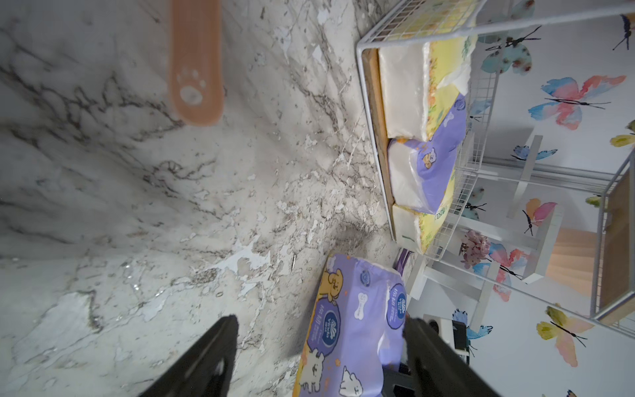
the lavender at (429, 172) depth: 25.9 centimeters
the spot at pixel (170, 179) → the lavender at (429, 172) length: 25.1 centimeters
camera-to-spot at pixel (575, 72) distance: 44.9 centimeters
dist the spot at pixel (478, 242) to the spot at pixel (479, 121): 32.5 centimeters
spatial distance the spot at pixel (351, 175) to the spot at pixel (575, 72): 56.7 centimeters
